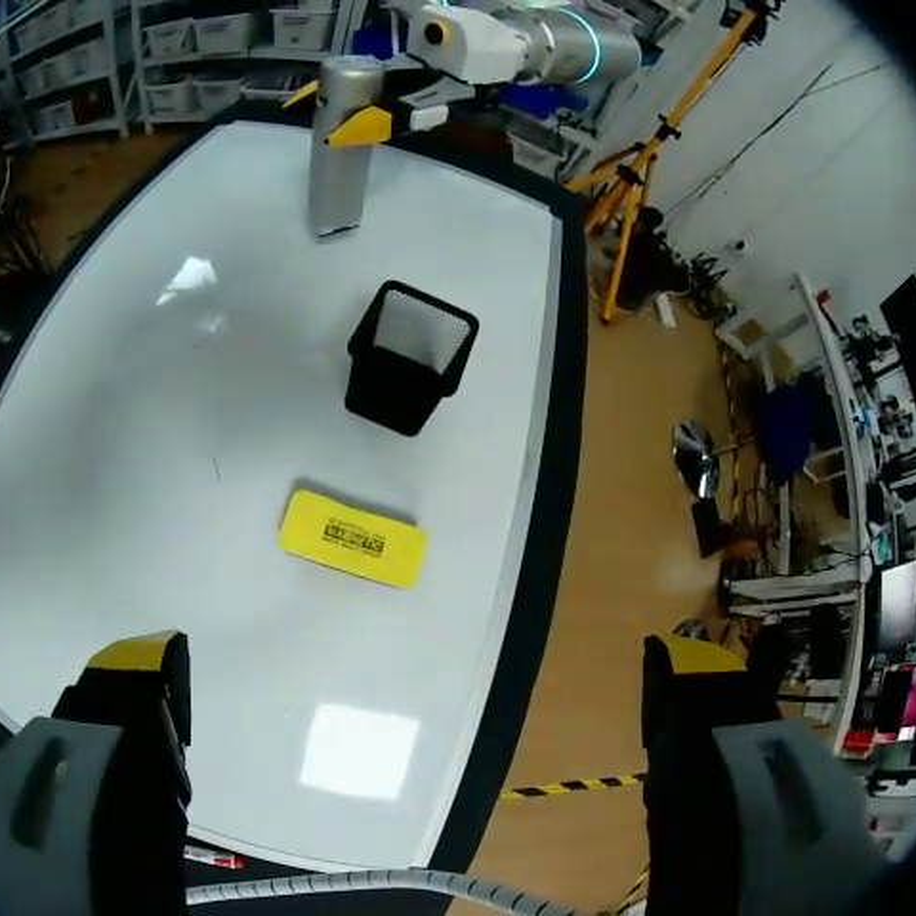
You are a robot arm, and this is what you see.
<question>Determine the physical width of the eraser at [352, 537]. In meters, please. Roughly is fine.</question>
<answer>0.05 m</answer>
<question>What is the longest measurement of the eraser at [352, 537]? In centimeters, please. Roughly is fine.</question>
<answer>11 cm</answer>
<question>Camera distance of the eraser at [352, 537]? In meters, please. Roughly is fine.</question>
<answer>0.30 m</answer>
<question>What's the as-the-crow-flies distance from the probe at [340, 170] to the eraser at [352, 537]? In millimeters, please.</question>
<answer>302 mm</answer>
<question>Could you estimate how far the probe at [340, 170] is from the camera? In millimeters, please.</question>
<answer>266 mm</answer>
